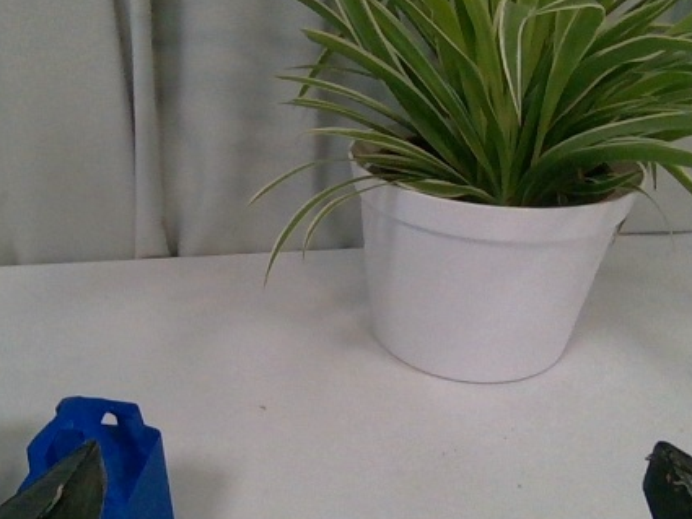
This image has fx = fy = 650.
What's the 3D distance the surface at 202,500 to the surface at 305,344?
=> 0.158 meters
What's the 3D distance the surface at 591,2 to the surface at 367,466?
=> 0.248 meters
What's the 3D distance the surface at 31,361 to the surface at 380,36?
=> 0.314 meters
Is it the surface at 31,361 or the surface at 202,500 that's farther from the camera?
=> the surface at 31,361
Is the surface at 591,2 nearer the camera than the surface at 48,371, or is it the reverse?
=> the surface at 591,2
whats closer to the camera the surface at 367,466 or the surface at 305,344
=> the surface at 367,466
